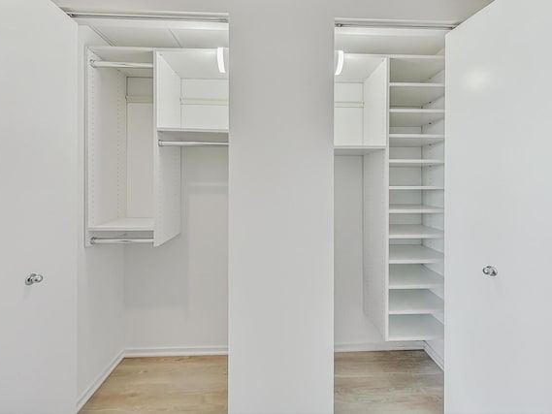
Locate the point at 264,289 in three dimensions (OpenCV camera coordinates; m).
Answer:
(-0.06, 0.43, 1.85)

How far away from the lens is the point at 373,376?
2.42 m

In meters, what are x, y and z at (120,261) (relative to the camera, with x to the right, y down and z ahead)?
(-1.18, 0.41, 2.69)

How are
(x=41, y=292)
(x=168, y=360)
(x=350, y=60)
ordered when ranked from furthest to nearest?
(x=168, y=360), (x=350, y=60), (x=41, y=292)

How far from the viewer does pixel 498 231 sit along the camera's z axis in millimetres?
1492

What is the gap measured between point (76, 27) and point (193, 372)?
7.32ft

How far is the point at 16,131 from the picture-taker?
1.33 meters

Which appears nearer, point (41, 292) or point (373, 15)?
point (41, 292)

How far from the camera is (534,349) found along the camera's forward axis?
1.32 meters

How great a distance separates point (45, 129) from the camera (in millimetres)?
1488

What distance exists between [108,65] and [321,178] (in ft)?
4.86

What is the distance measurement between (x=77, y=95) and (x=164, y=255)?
1308 mm

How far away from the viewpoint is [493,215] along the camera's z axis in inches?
59.9

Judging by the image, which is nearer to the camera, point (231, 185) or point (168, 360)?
point (231, 185)

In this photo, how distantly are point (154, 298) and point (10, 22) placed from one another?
2.02 m

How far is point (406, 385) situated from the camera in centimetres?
232

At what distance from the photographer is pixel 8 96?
129 cm

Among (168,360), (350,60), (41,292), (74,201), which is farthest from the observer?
(168,360)

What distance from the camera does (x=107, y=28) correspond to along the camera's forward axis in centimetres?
208

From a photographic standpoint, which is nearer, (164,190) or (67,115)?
(67,115)

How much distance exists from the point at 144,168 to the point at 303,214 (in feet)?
4.79

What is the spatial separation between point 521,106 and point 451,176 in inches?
21.1

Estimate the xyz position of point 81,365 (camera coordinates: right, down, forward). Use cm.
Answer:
(-115, 94, 209)
